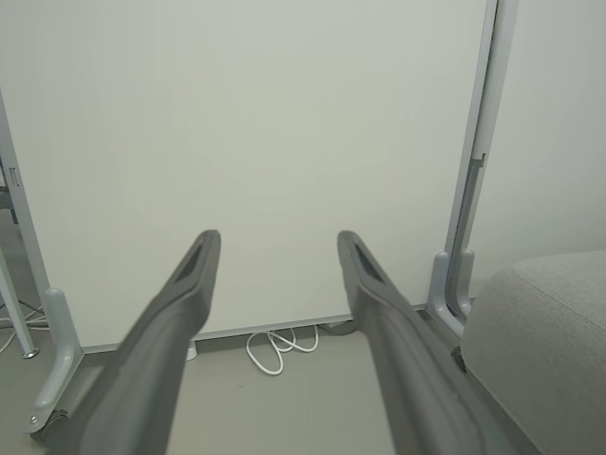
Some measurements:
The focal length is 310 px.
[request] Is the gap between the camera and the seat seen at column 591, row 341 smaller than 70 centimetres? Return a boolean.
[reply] True
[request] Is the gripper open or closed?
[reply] The gripper is open.
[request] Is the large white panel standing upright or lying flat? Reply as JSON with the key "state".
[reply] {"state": "upright"}
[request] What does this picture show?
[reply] A robot gripper's two grey fingers point towards a large white panel on a wheeled stand, with a grey floor, a white cable and a grey upholstered piece of furniture nearby.
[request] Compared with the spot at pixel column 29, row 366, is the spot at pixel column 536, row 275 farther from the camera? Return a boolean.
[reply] False
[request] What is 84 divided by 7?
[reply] Twelve
